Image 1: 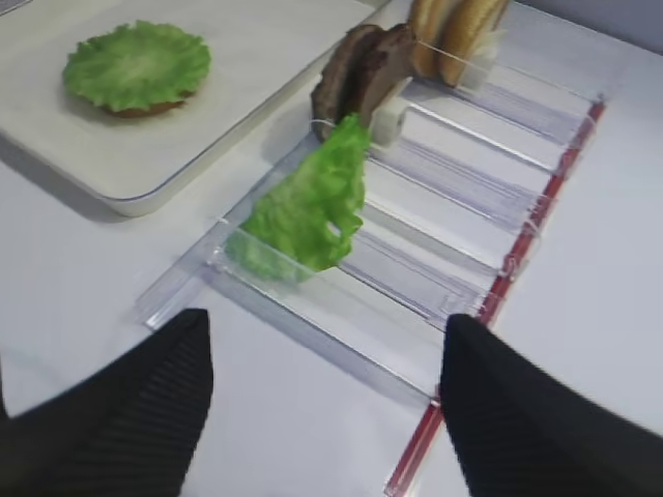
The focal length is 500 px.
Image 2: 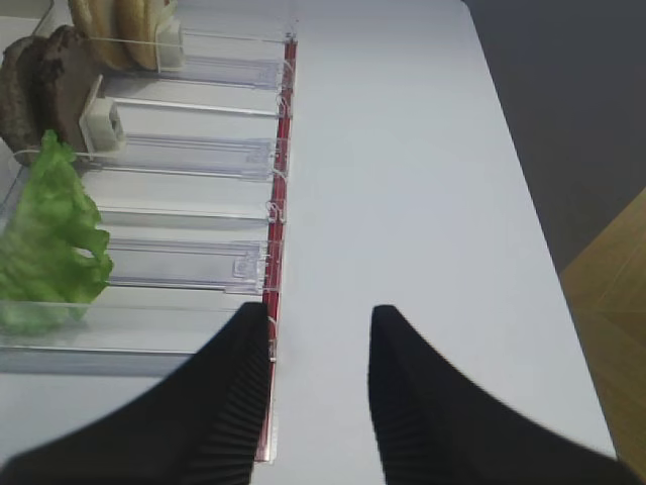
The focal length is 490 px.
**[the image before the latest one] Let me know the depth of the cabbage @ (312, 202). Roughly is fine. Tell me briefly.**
29 cm from the camera.

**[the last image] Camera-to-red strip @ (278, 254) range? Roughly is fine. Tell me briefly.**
Approximately 34 cm.

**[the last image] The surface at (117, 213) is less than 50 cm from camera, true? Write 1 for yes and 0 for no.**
1

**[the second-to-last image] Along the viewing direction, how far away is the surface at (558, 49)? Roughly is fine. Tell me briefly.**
About 51 cm.

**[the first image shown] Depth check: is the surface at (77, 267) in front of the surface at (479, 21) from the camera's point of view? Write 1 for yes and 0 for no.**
1

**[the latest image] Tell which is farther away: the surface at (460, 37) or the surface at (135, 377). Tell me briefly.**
The surface at (460, 37) is more distant.

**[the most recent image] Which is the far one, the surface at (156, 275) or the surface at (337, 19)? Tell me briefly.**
That's the surface at (337, 19).

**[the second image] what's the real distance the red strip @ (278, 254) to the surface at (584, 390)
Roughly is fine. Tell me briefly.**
It's about 21 cm.

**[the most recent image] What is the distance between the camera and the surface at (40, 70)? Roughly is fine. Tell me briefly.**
The surface at (40, 70) sits about 30 cm away.

